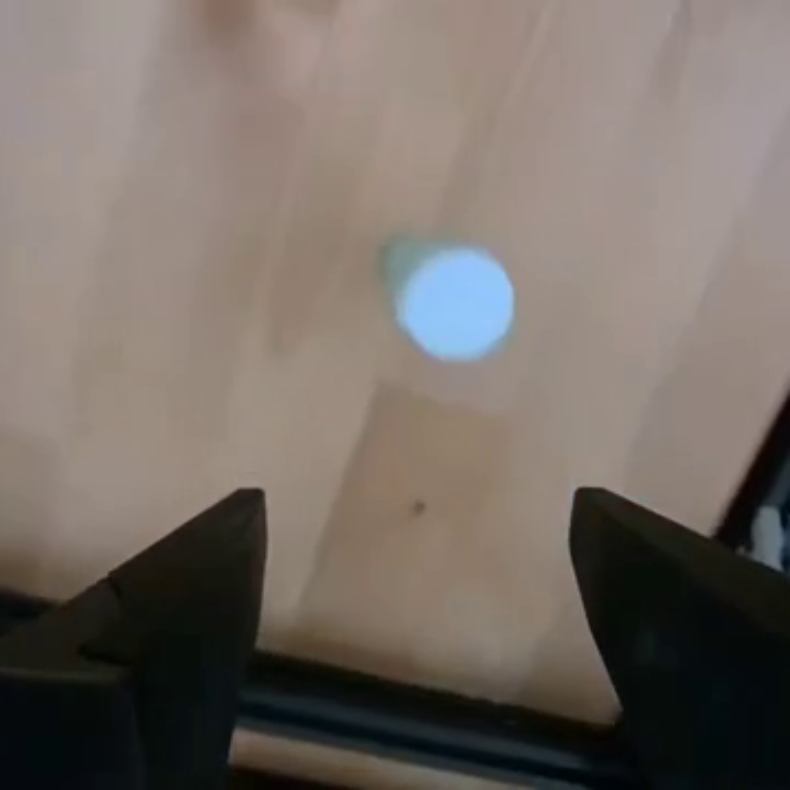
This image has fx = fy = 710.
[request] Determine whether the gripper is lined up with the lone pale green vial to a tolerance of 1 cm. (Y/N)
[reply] N
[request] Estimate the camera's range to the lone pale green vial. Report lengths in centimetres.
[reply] about 16.9 cm
